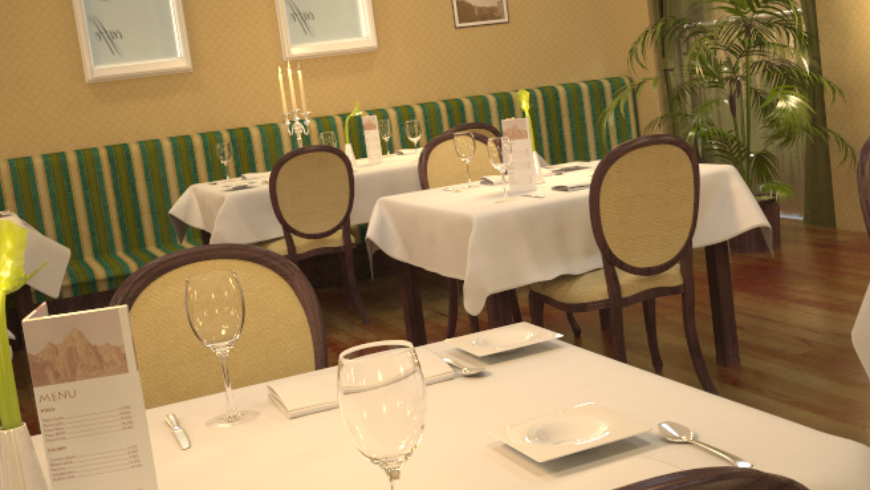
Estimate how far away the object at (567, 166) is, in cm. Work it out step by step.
Edge pixels: (548, 168), (596, 162)
Physical span: about 20.8 cm
Span in the image = sqrt((596 - 548)^2 + (168 - 162)^2) = 48 px
Focal length: about 1180 px
Distance from the camera = focal length * physical span / span in the image = 1180 * 20.8 / 48 = 511.3 cm
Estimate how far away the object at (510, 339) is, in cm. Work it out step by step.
Edge pixels: (446, 342), (561, 334)
Physical span: about 20.0 cm
Span in the image = sqrt((561 - 446)^2 + (342 - 334)^2) = 115 px
Distance from the camera = focal length * physical span / span in the image = 1180 * 20.0 / 115 = 205.2 cm
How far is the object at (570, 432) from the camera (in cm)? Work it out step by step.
Edge pixels: (491, 433), (650, 429)
Physical span: about 20.4 cm
Span in the image = sqrt((650 - 491)^2 + (433 - 429)^2) = 159 px
Distance from the camera = focal length * physical span / span in the image = 1180 * 20.4 / 159 = 151.4 cm
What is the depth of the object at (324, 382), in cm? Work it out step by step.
Edge pixels: (272, 402), (444, 361)
Physical span: about 28.5 cm
Span in the image = sqrt((444 - 272)^2 + (402 - 361)^2) = 177 px
Distance from the camera = focal length * physical span / span in the image = 1180 * 28.5 / 177 = 190.0 cm
